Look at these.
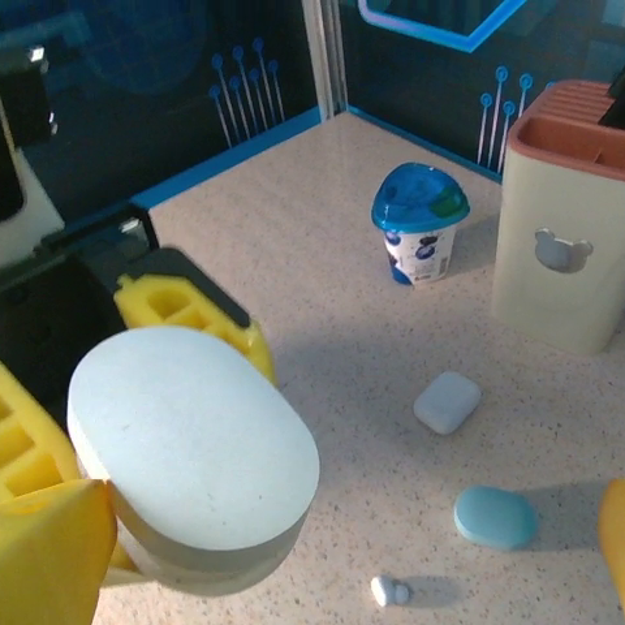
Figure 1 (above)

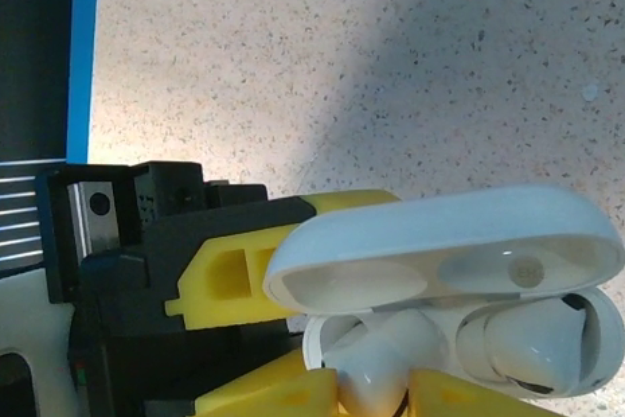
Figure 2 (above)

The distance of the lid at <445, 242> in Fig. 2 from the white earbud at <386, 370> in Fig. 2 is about 0.027 meters.
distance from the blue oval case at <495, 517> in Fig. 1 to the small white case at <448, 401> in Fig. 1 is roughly 0.109 meters
